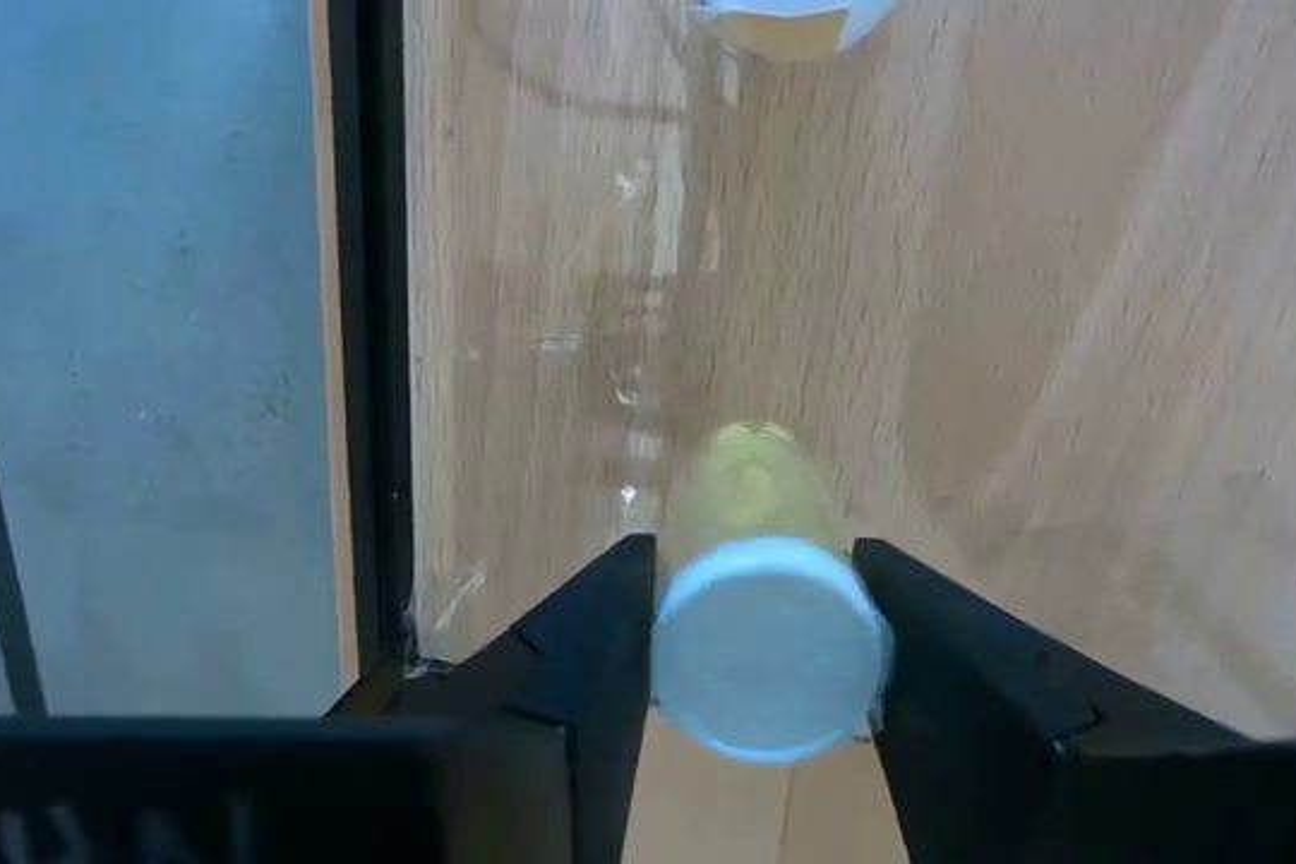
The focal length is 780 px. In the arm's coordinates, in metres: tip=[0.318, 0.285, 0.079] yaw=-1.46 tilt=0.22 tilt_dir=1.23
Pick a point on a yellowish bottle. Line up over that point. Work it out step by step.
Yellowish bottle: pixel (771, 649)
Spot straight below the gripper: (758, 574)
Gap right in the picture ≈ 0.004 m
Gap up in the picture ≈ 0.002 m
Picture right, in the arm's axes = (cos(yaw), sin(yaw)) = (cos(-1.46), sin(-1.46)) = (0.111, -0.994)
Picture up, in the arm's axes = (-sin(yaw), cos(yaw)) = (0.994, 0.111)
Move = gap right × picture right + gap up × picture up = 0.004 × (0.111, -0.994) + 0.002 × (0.994, 0.111) = (0.002, -0.004) m
Goal = tip + move = (0.318, 0.285) + (0.002, -0.004) = (0.320, 0.281) m
Distance to move = √(0.002² + (-0.004)²) = 0.004 m
Lined up to begin with (within 0.02 m)? 0.004 < 0.02, so yes
